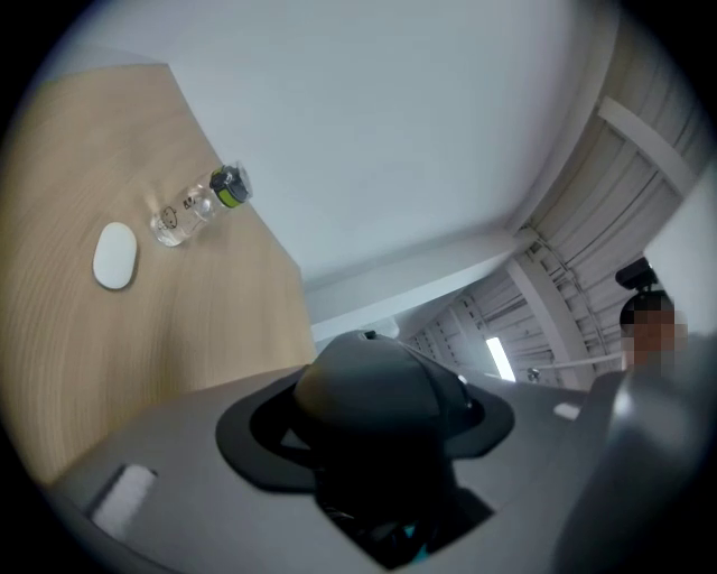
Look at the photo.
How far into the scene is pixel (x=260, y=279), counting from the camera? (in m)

Somewhere near 0.448 metres.

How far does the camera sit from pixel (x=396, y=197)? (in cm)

65.6 centimetres, roughly.

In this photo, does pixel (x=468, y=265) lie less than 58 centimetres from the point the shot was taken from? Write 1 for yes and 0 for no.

0

